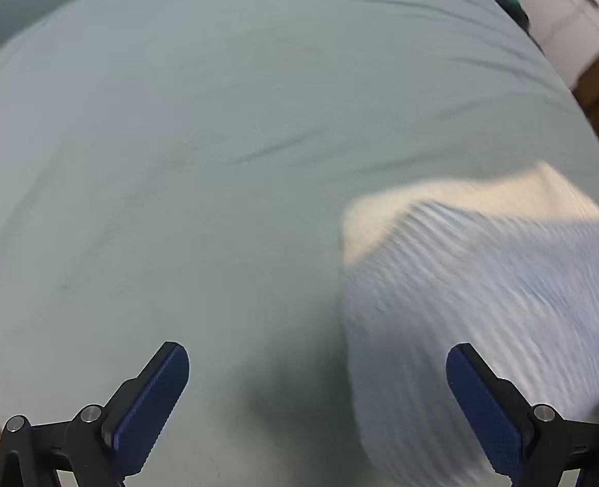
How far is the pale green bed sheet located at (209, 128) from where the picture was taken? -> About 39.6 cm.
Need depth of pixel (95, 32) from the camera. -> About 47.0 cm.
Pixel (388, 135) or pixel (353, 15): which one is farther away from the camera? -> Pixel (353, 15).
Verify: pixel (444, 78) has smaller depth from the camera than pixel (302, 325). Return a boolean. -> False
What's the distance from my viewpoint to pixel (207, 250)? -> About 35.2 cm.
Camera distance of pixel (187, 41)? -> About 45.7 cm.
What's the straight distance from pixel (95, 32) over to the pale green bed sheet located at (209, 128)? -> About 46.4 cm.
